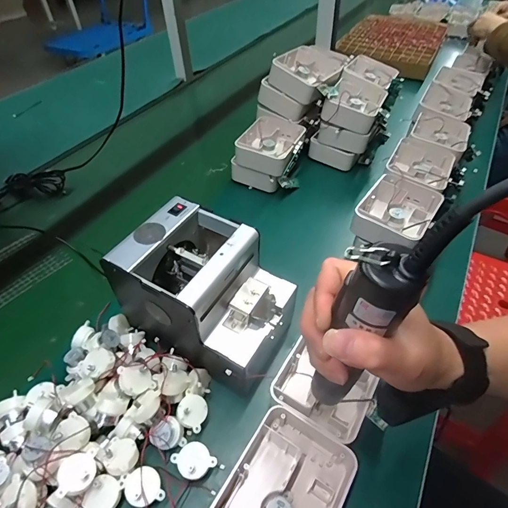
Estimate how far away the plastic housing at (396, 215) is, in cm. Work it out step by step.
Opposite edges: (359, 201), (426, 230)
Actual span ≈ 11.2 cm
Apparent span = √((426 − 359)² + (230 − 201)²) = 73 px
Focal length ≈ 350 px
Distance from the camera = focal length × actual span / apparent span = 350 × 11.2 / 73 = 53.7 cm
